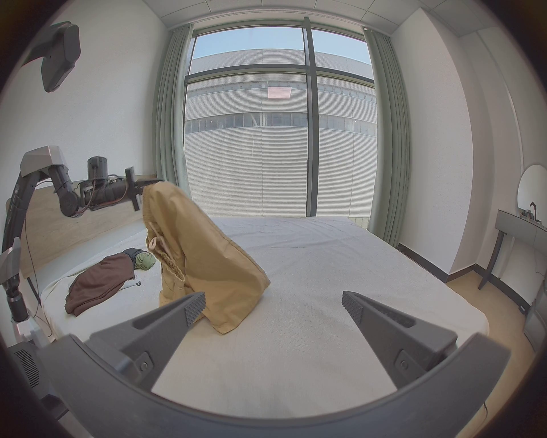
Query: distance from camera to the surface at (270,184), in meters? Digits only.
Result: 1.546
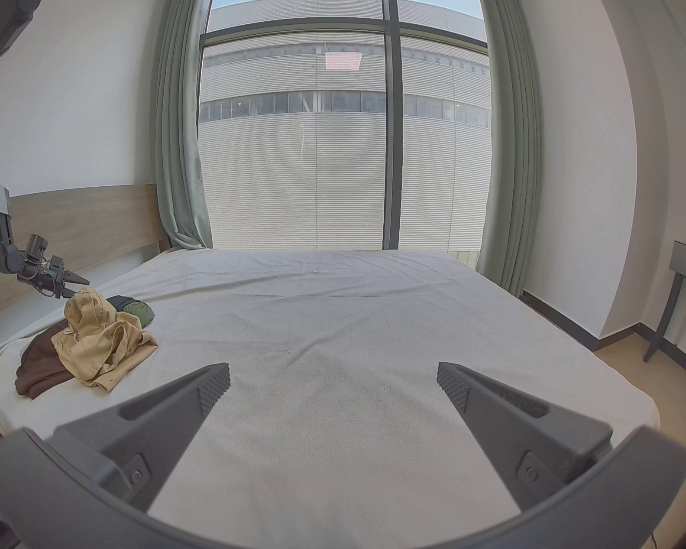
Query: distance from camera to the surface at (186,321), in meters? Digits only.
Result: 0.617
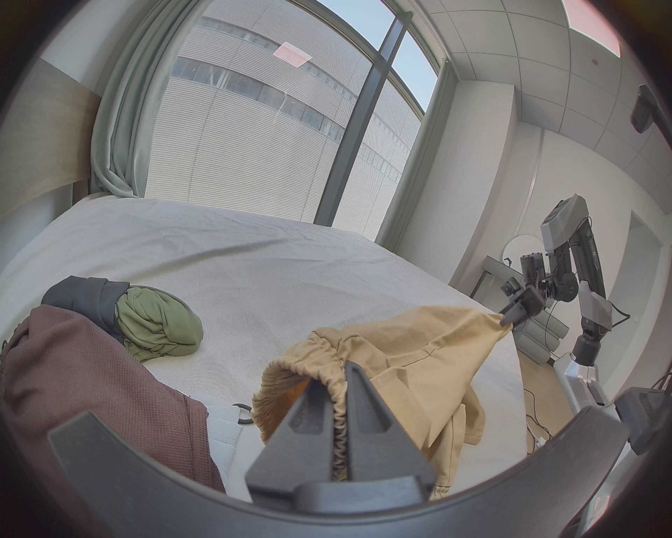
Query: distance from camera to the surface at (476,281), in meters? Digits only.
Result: 2.075
